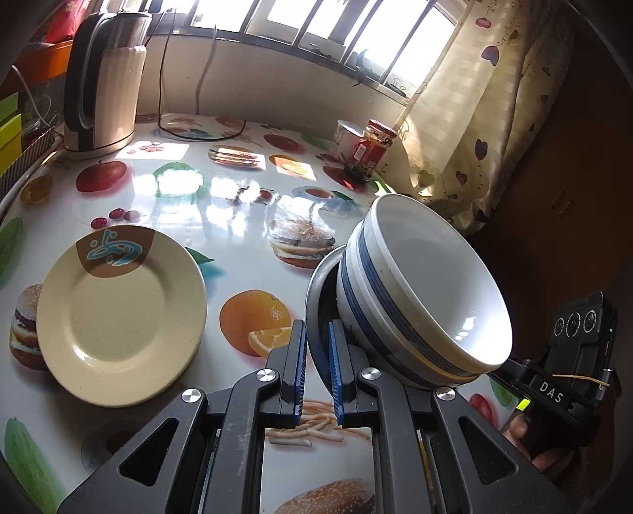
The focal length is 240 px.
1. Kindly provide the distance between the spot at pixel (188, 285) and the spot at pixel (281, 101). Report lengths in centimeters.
About 56.7cm.
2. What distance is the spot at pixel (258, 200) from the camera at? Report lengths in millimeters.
Maybe 312mm.
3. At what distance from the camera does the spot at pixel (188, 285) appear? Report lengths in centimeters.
Close to 16.0cm.
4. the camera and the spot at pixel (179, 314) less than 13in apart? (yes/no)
Yes
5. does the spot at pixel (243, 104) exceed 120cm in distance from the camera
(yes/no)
No
